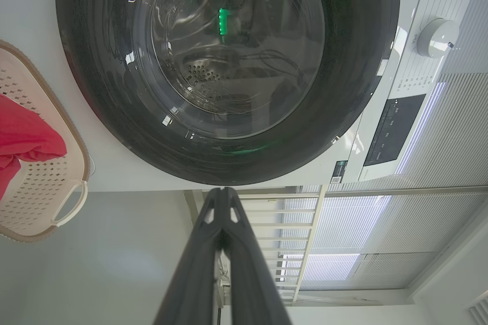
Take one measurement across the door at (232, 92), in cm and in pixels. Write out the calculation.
True size ≈ 47.9 cm
Edges: (82, 92), (371, 92)
Size in the image = 371 - 82 = 289 px
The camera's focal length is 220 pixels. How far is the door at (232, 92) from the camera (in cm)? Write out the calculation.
Depth = focal length * true size / size in the image = 220 * 47.9 / 289 = 36.5 cm
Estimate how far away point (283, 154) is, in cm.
43.4
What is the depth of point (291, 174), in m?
0.519
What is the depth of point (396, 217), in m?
1.923
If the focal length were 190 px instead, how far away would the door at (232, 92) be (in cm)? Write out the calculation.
Depth = focal length * true size / size in the image = 190 * 47.9 / 289 = 31.5 cm
